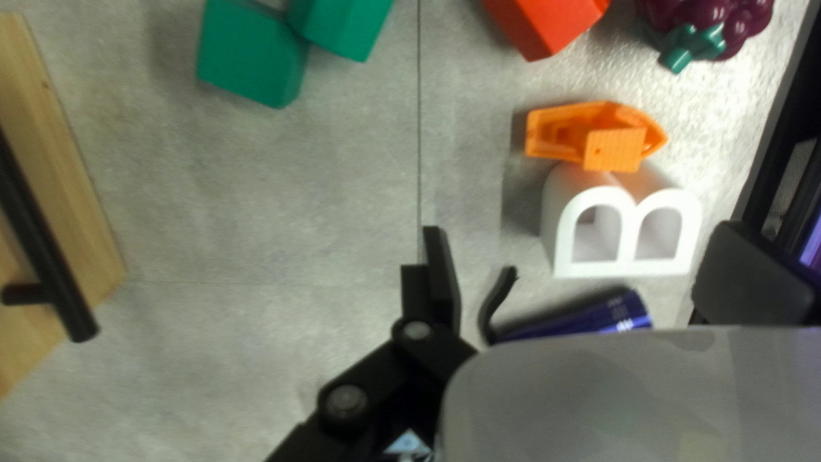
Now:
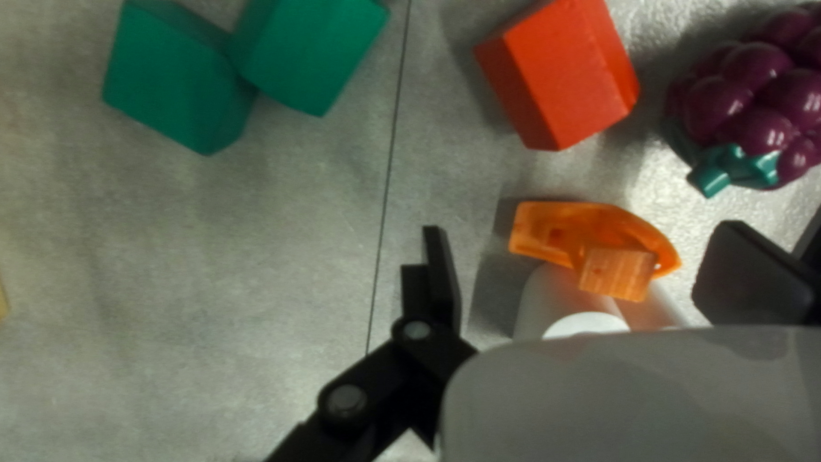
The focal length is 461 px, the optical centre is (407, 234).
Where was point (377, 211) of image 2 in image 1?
[414, 142]
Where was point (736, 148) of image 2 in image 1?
[690, 26]
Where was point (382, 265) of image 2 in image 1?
[423, 188]
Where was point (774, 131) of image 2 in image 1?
[716, 7]
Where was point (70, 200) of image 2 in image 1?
[168, 171]
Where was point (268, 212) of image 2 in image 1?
[325, 156]
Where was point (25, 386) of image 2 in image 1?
[143, 340]
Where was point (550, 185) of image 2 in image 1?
[553, 95]
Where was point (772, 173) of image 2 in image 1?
[722, 42]
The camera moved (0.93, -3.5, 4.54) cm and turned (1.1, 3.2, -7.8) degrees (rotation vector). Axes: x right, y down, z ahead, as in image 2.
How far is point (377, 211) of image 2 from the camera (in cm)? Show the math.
In image 1: (414, 142)
Lens distortion: small
Without the rotation = (414, 142) rotated by (-1.1, -3.2, 7.8) degrees = (400, 151)
Shift in y = 151 - 211 = -60 px
Pixels from centre = 151 - 234 = -83 px
Depth = (focal length * move down - pixels from centre * move ahead) / shift = (461 * (-3.5) - (-83) * 4.54) / (-60) = (-1613.5 - (-376.82)) / (-60) = -1236.68 / (-60) = 20.6 cm
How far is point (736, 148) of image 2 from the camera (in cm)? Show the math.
In image 1: (690, 26)
Lens distortion: small
Without the rotation = (690, 26) rotated by (-1.1, -3.2, 7.8) degrees = (677, 80)
Shift in y = 80 - 148 = -68 px
Pixels from centre = 80 - 234 = -154 px
Depth = (focal length * move down - pixels from centre * move ahead) / shift = (461 * (-3.5) - (-154) * 4.54) / (-68) = (-1613.5 - (-699.16)) / (-68) = -914.34 / (-68) = 13.4 cm
